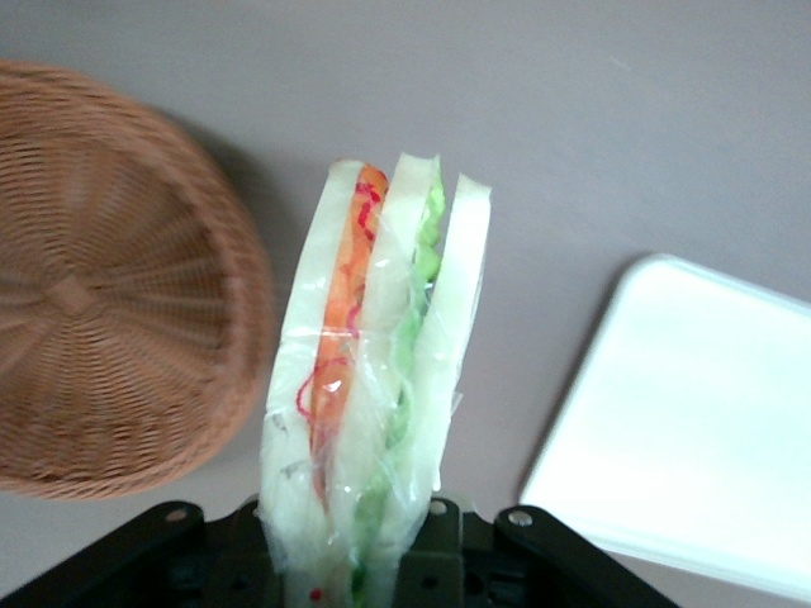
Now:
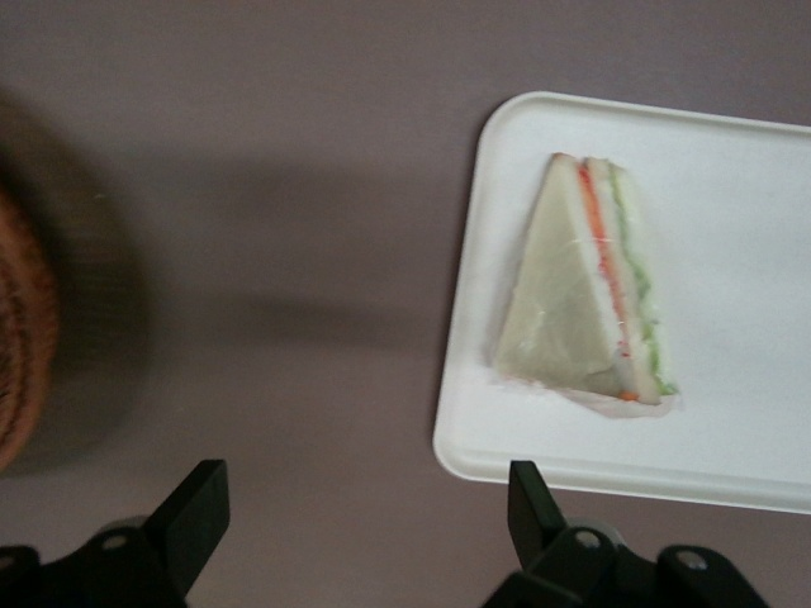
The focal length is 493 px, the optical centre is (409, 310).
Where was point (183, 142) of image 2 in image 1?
hidden
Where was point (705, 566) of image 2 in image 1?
on the gripper
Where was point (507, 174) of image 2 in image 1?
[632, 304]
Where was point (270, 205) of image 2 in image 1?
hidden
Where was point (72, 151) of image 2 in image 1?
[298, 219]
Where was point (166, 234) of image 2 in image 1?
hidden
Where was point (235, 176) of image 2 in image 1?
hidden
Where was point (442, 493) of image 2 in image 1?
hidden
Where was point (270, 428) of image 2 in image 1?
hidden
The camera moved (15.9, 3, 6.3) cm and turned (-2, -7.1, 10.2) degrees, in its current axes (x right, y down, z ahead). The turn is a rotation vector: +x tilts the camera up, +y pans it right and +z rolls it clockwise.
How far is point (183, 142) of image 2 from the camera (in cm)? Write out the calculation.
Match in image 1: hidden, so can't triangulate
Depth by eye ≈ 30.0 cm
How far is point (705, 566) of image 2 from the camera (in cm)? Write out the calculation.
Match in image 1: it moves with the camera, so can't triangulate
Depth by eye ≈ 9.3 cm
